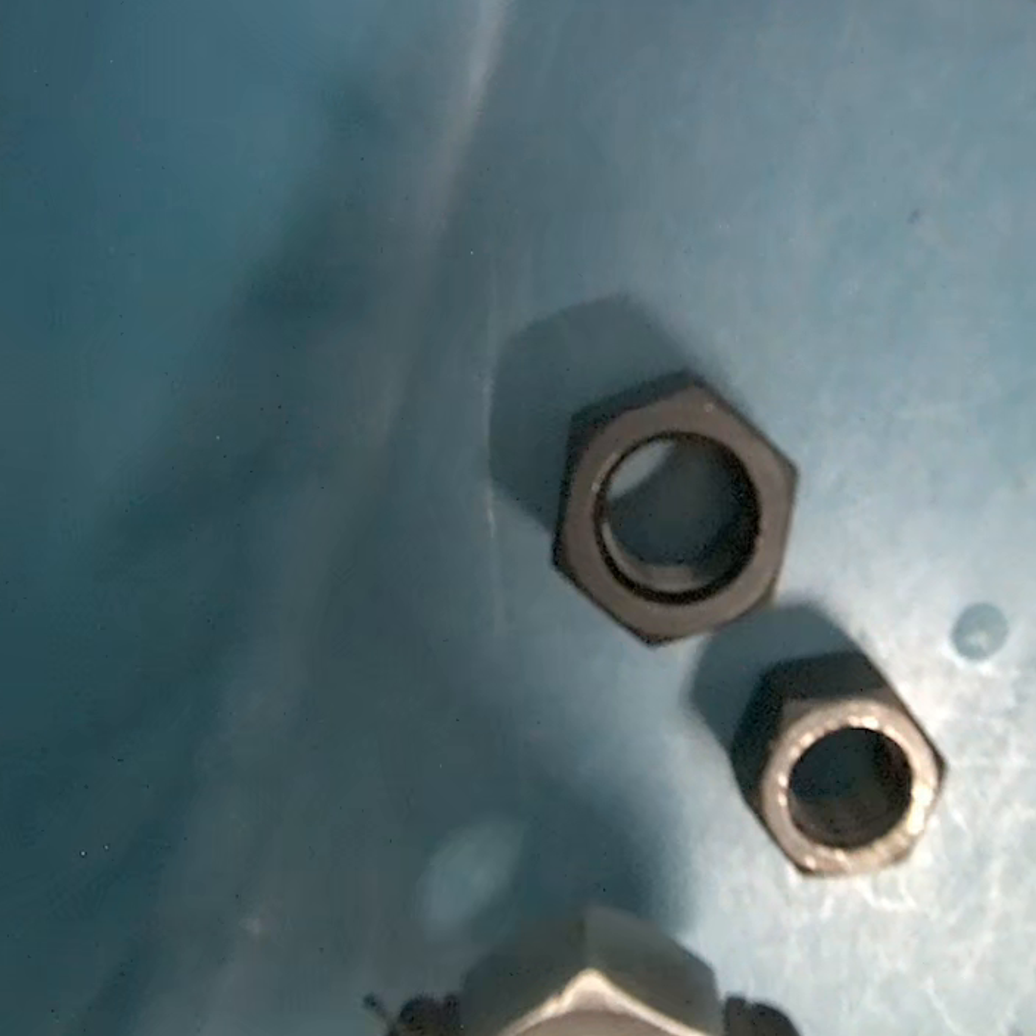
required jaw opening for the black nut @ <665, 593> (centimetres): 2
